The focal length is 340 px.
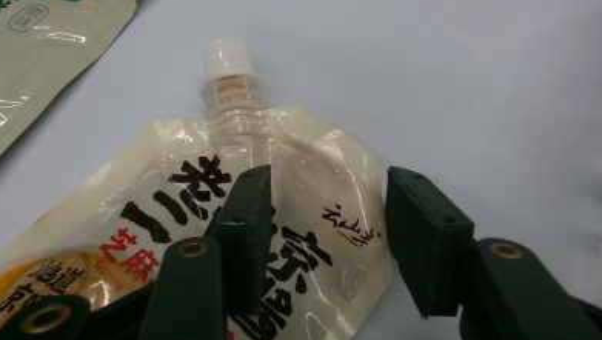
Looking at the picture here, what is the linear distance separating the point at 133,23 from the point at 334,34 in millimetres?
89

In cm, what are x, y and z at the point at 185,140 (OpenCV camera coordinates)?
(-3.5, -0.9, 10.1)

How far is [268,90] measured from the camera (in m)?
0.133

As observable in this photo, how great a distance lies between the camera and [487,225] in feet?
0.366

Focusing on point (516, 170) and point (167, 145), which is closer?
point (167, 145)

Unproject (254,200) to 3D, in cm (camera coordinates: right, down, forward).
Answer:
(-1.0, 0.7, 7.6)

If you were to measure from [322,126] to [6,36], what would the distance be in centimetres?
13.5

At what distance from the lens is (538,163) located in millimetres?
122

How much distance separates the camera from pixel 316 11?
0.154m

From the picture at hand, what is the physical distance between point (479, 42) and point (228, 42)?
0.360 feet

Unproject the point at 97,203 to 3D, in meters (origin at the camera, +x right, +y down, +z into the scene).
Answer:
(-0.056, 0.009, 0.092)

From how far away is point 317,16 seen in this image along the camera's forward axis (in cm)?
15.3

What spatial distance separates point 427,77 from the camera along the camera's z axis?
0.139m

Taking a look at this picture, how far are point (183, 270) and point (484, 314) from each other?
5.5 cm

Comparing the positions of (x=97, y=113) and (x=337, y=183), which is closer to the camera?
(x=337, y=183)

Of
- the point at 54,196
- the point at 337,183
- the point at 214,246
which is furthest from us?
the point at 54,196

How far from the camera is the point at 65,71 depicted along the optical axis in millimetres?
131

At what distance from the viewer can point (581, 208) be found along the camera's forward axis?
0.115 metres

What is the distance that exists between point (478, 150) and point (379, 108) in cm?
4.0

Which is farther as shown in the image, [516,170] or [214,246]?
[516,170]

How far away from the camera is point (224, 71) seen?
4.47 inches

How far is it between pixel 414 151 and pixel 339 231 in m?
0.053

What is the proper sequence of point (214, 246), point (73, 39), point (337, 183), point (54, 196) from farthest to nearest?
point (73, 39) > point (54, 196) > point (337, 183) > point (214, 246)
